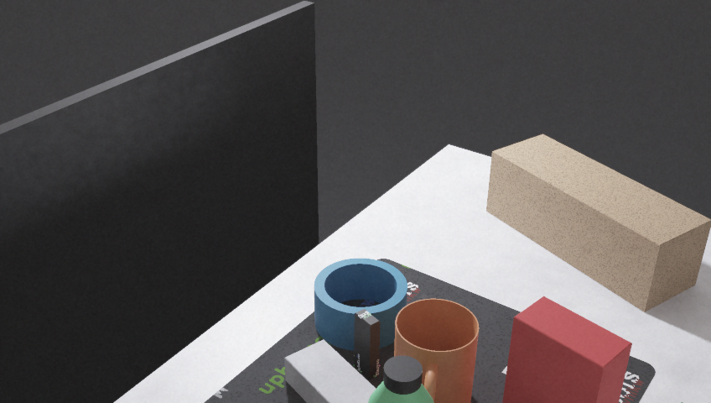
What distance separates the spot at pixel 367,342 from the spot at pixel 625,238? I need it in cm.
31.5
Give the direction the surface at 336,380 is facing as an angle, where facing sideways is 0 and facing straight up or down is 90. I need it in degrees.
90
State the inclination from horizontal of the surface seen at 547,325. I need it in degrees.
0
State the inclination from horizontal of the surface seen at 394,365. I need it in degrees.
0
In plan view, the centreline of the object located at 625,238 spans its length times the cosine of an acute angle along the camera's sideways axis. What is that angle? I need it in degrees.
56
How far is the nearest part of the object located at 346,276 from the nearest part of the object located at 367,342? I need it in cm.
1.7
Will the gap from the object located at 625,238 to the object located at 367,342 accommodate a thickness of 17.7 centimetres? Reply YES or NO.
YES
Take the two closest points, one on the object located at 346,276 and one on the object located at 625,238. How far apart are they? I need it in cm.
21.7
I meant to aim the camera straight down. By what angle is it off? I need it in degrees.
59
